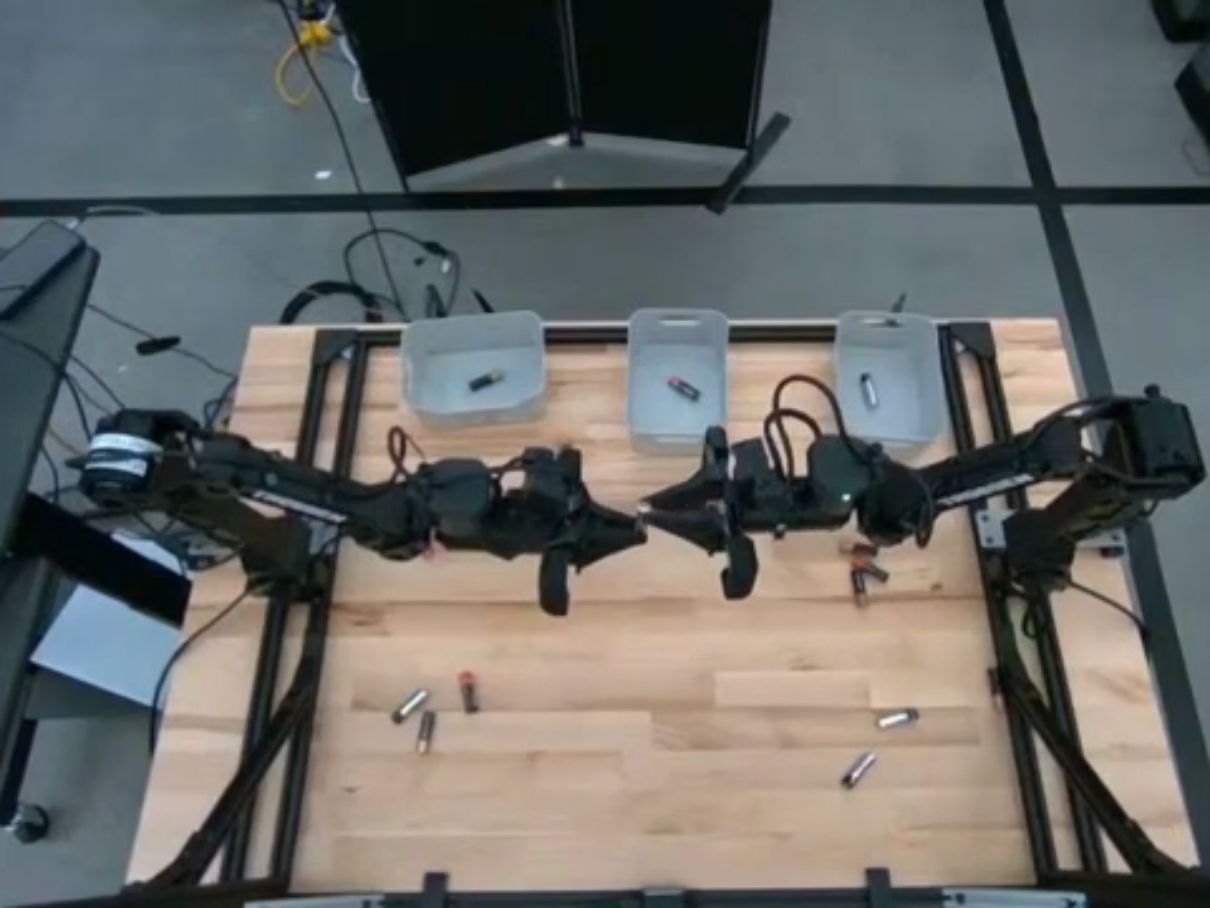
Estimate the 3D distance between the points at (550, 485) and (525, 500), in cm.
3.0
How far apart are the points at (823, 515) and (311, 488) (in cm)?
49.4
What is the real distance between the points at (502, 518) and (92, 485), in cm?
35.1
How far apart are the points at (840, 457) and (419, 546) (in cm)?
41.5
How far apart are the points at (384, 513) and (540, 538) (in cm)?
15.5
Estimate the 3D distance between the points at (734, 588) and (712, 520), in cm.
6.9
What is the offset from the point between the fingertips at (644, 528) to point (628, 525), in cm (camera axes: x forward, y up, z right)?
0.4, 0.2, -1.6
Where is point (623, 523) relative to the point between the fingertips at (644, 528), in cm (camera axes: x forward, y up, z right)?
0.3, 0.5, -2.1
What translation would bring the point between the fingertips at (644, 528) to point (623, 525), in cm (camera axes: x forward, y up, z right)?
0.6, 0.2, -2.1
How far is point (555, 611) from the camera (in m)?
0.783
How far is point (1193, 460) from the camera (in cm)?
66.7
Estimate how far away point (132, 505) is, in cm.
68.7
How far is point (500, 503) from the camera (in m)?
0.819
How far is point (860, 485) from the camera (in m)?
0.737
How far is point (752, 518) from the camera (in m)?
0.802
